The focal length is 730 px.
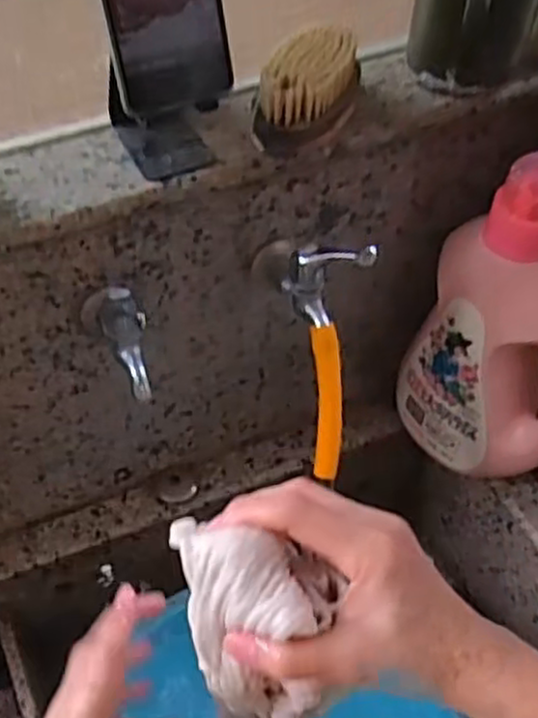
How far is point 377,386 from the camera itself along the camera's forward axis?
0.835 meters

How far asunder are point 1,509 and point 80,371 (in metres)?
0.178

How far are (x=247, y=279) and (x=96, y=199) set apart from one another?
0.164 m

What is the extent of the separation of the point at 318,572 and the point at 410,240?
18.50 inches

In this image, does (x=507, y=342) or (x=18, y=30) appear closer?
(x=18, y=30)

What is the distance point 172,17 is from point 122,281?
0.173 m

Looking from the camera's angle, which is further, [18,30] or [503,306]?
[503,306]

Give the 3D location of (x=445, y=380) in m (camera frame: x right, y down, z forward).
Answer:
(0.169, 0.028, 0.742)

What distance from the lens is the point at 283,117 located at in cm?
57.3

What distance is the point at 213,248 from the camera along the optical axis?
62.7 cm

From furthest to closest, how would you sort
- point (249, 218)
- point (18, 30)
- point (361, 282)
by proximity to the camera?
point (361, 282), point (249, 218), point (18, 30)

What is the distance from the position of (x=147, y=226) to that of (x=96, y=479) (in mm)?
282

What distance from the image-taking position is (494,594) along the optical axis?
0.873 metres

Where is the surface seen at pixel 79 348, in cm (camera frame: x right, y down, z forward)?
(-15.9, -0.5, 62.1)

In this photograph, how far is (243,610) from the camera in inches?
11.47

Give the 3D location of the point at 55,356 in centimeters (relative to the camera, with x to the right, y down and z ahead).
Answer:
(-17.8, 0.1, 61.2)

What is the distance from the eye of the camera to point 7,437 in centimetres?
64.0

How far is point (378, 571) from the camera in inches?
11.75

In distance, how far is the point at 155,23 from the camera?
0.525 metres

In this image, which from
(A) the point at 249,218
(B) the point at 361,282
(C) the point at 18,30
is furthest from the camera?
(B) the point at 361,282

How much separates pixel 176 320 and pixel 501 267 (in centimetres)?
27.5

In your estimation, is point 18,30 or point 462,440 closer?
point 18,30

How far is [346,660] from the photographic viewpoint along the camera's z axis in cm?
29.4
